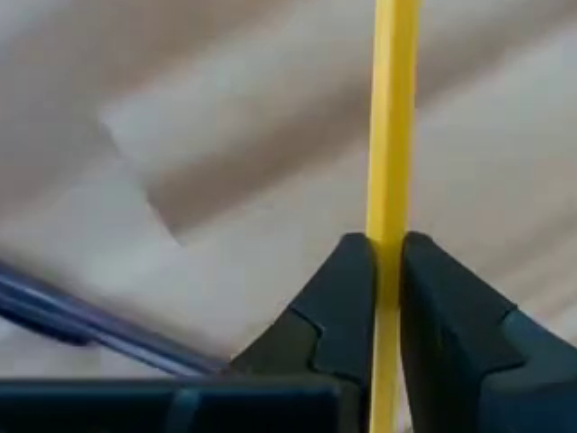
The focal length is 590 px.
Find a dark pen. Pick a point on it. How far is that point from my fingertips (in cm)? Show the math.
Where the fingertips would meet: at (390, 266), depth ≈ 11.0 cm
Dark pen: at (26, 300), depth ≈ 17.5 cm
Forward = object depth − fingertip depth = 17.5 − 11.0 = 6.5 cm
Right of the fingertips ≈ -10.4 cm
Down from the fingertips ≈ 2.2 cm
Straight-line distance = √(forward² + right² + down²) = √(6.5² + (-10.4)² + 2.2²) = 12.5 cm
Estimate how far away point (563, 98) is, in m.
0.178
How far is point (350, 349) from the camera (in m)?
0.065
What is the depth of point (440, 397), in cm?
7.3
